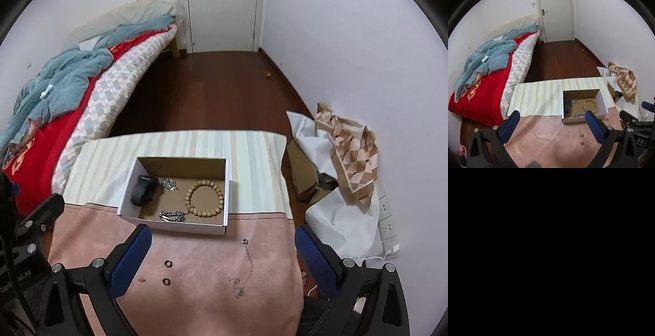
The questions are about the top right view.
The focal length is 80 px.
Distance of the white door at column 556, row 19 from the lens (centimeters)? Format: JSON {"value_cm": 150.3}
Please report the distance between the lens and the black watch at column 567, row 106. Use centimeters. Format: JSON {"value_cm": 30.0}
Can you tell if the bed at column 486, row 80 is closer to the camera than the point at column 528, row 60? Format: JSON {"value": true}
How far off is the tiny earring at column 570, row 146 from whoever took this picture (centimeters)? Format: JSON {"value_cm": 24.3}
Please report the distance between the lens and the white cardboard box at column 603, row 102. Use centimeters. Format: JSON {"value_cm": 27.2}
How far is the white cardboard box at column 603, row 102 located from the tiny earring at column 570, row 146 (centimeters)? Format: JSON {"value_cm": 22.2}
